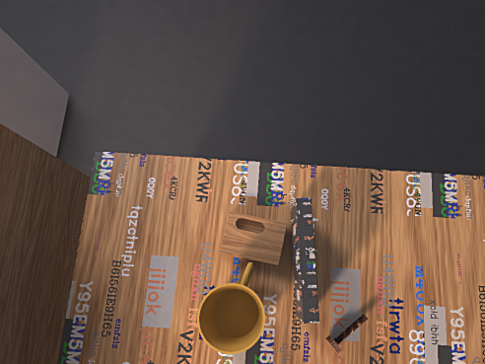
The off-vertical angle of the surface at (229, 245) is 90 degrees.
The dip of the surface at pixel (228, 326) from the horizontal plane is 0 degrees.
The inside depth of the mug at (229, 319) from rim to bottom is 74 mm.
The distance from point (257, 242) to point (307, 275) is 122 mm.
